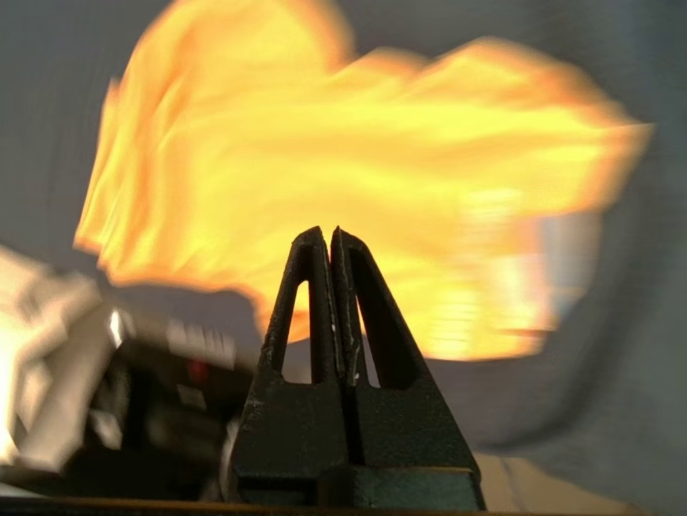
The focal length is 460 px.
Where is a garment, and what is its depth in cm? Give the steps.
Pixel: (342, 164)
Endpoints: (101, 120), (597, 237)
Apparent size = √((597 - 101)² + (237 - 120)²) = 510 px
True size ≈ 31.3 cm
Distance = focal length × true size / apparent size = 460 × 31.3 / 510 = 28.2 cm
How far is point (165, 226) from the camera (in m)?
0.30
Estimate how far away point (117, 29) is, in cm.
31.3
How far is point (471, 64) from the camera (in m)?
0.26
